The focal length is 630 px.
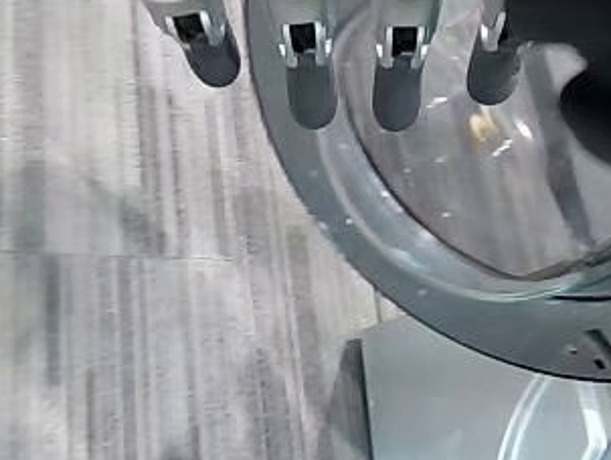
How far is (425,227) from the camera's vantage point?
0.441 meters

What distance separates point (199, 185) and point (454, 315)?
1.141 ft

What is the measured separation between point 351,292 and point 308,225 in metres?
0.101

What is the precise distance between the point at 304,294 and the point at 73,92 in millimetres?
339

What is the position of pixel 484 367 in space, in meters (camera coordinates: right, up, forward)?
(0.171, -0.133, 0.595)

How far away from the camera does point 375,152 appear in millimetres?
451

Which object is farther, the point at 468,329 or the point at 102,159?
the point at 102,159

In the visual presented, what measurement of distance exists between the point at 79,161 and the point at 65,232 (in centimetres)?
7.8

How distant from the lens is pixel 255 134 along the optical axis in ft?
2.620

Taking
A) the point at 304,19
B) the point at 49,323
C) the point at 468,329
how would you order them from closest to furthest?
the point at 304,19 < the point at 468,329 < the point at 49,323

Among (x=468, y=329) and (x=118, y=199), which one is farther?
(x=118, y=199)

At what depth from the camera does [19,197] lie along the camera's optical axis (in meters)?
0.626

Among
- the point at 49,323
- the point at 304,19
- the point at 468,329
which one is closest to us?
the point at 304,19

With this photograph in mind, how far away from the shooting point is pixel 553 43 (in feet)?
0.220

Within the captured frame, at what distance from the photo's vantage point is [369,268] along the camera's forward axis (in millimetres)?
546

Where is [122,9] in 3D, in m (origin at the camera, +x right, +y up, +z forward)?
(-0.212, 0.257, 0.749)

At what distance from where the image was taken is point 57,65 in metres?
0.687

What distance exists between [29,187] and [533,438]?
20.41 inches

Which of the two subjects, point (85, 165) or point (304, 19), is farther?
point (85, 165)

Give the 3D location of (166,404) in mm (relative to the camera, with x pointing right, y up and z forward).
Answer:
(-134, -170, 638)

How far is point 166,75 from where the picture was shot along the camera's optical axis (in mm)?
756

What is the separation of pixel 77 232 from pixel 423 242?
366 mm

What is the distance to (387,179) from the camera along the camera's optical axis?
0.454 m
